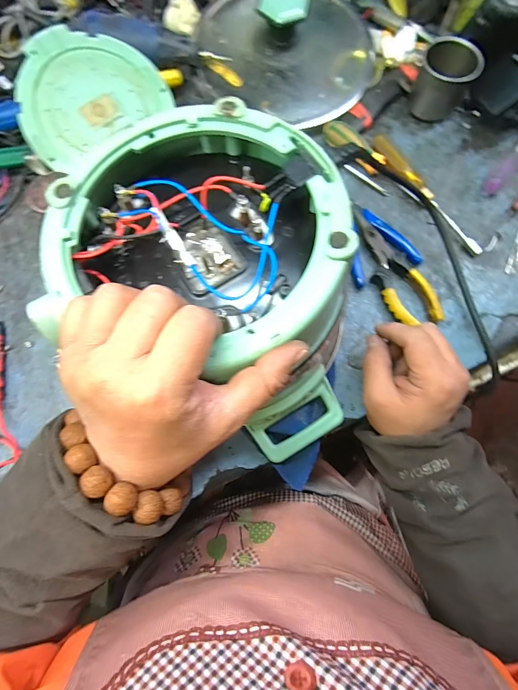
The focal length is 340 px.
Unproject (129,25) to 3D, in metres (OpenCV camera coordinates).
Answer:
(-0.167, -0.413, 0.444)

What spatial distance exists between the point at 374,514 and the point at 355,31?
26.28 inches

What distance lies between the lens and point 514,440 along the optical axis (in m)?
1.103

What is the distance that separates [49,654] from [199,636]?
129 millimetres

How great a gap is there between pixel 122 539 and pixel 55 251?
0.190 m

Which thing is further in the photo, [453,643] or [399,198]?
[399,198]

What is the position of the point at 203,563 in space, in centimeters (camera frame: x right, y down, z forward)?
(-5.2, 20.5, 32.2)

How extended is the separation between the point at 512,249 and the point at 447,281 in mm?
88

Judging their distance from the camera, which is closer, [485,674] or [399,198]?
[485,674]

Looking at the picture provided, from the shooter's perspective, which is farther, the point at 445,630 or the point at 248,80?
the point at 248,80

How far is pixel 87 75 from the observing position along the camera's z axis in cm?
41.9

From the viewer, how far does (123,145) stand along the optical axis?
0.862 ft

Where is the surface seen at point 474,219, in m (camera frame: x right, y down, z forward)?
(0.260, -0.152, 0.414)

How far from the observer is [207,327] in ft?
0.592

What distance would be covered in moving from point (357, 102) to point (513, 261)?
0.280 m

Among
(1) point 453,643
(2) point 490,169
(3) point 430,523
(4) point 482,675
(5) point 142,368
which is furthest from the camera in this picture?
(2) point 490,169

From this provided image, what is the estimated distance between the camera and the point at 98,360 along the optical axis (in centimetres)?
17.5

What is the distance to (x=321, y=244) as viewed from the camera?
0.739ft

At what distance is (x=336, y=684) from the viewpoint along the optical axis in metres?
0.181

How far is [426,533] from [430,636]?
8.5cm

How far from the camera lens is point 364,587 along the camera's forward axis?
0.273 m

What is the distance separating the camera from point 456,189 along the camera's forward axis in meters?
0.430

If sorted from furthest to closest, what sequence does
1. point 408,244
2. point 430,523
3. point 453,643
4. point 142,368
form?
1. point 408,244
2. point 430,523
3. point 453,643
4. point 142,368
